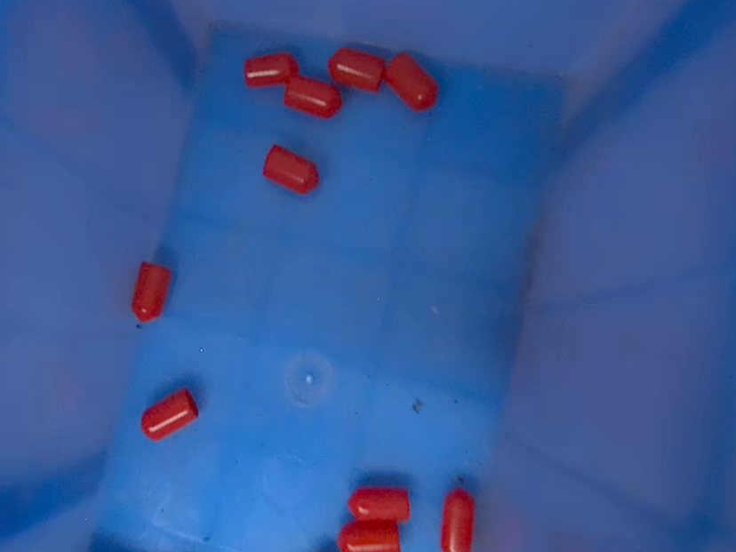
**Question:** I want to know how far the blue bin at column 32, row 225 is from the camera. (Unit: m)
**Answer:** 0.135 meters

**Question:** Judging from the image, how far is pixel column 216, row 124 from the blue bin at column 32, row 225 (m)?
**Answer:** 0.093 meters

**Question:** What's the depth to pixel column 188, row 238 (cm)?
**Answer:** 21.0 centimeters

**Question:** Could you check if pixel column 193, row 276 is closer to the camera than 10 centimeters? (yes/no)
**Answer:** no

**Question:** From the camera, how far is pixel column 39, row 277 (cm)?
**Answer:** 14.1 centimeters

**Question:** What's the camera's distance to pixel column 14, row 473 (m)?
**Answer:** 0.142 meters

